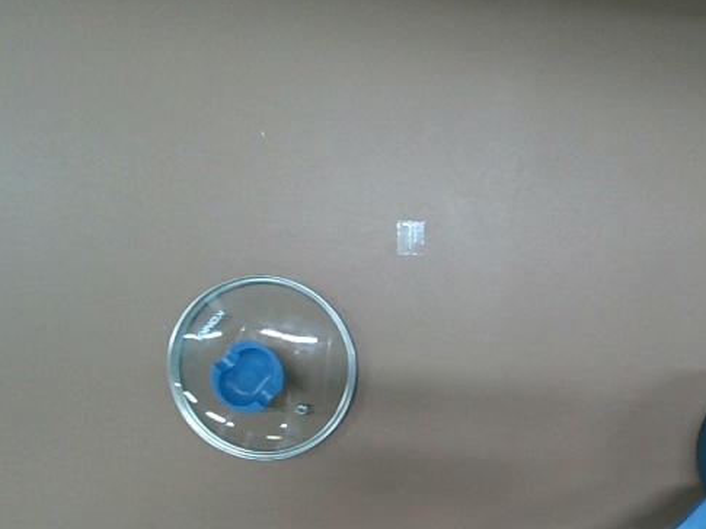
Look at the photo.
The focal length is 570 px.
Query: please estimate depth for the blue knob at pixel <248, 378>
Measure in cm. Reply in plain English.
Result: The blue knob at pixel <248, 378> has a depth from the camera of 47.5 centimetres.
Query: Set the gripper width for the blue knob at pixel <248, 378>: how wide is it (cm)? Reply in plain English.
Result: For the blue knob at pixel <248, 378>, the width is 5.9 centimetres.
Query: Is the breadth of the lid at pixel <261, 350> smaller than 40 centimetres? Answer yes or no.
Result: yes
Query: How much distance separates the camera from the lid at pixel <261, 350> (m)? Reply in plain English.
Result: The z-distance from the camera to the lid at pixel <261, 350> is 0.469 metres.
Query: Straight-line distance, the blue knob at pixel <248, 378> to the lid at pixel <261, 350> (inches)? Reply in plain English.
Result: Straight-line distance, the blue knob at pixel <248, 378> to the lid at pixel <261, 350>: 1.1 inches.
